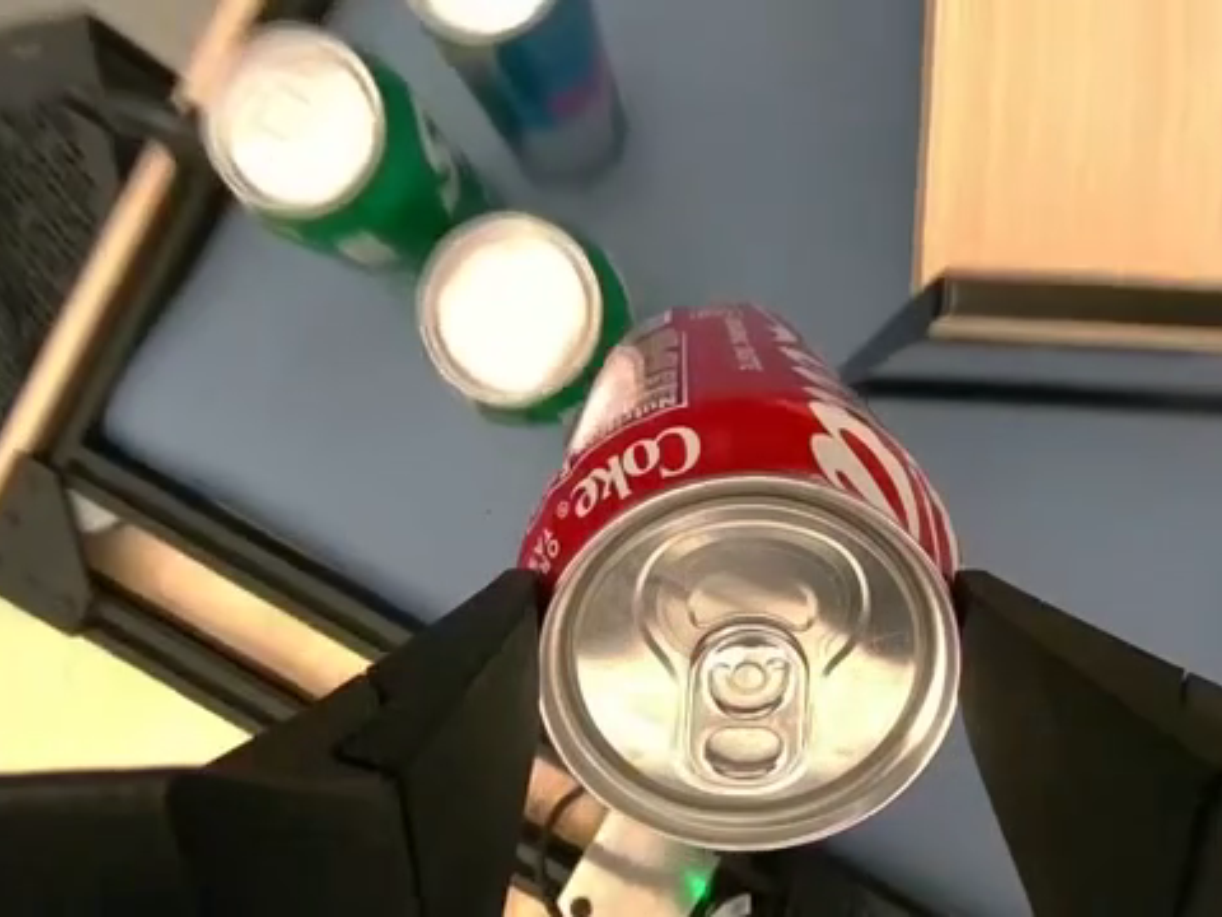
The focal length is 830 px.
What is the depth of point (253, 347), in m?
0.375
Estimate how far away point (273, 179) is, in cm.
24.4
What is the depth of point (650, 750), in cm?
10.4
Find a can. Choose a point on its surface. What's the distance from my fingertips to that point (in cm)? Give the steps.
Where the fingertips would meet: at (749, 612), depth ≈ 11.0 cm
Can: at (334, 156), depth ≈ 24.3 cm
Ahead = object depth − fingertip depth = 24.3 − 11.0 = 13.3 cm
Right of the fingertips ≈ -11.1 cm
Down from the fingertips ≈ -11.2 cm
Straight-line distance = √(ahead² + right² + down²) = √(13.3² + (-11.1)² + (-11.2)²) = 20.6 cm
